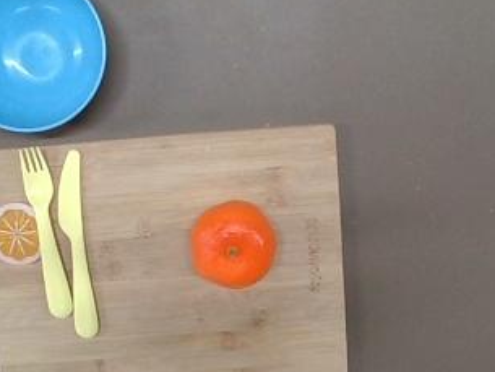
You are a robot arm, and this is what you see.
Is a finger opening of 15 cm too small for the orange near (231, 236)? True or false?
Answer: false
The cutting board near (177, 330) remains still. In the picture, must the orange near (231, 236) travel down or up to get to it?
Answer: down
